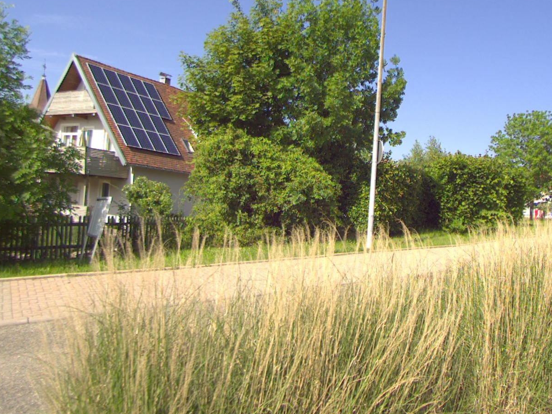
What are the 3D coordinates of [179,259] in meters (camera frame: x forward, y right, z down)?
(9.00, -1.87, 0.97)

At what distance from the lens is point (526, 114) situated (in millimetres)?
45467

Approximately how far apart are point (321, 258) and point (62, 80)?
2571 centimetres

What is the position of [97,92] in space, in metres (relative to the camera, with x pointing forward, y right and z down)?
(27.58, -10.52, -6.57)

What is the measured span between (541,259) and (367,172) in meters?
11.2

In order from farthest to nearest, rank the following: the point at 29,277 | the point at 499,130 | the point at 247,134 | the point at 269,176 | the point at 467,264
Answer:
1. the point at 499,130
2. the point at 247,134
3. the point at 269,176
4. the point at 29,277
5. the point at 467,264

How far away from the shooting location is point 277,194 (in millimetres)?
12050

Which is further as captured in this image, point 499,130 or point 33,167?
point 499,130

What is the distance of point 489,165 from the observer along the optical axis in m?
17.1

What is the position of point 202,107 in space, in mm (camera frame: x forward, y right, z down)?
(13858, -2222, -2896)

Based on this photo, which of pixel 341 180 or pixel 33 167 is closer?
pixel 33 167

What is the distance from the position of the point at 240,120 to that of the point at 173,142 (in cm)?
1526

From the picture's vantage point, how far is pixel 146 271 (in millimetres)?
8031

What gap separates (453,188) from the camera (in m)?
16.8

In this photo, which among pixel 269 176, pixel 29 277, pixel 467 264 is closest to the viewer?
pixel 467 264

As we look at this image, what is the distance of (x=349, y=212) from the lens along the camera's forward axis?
14.4 meters

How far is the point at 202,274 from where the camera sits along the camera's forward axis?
8049 mm

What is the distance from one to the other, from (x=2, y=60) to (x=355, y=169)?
9384 mm

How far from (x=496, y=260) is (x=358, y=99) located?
1229 centimetres

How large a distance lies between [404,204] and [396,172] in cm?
126

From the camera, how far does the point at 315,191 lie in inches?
475

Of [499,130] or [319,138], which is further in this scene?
[499,130]

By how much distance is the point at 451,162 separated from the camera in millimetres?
16380
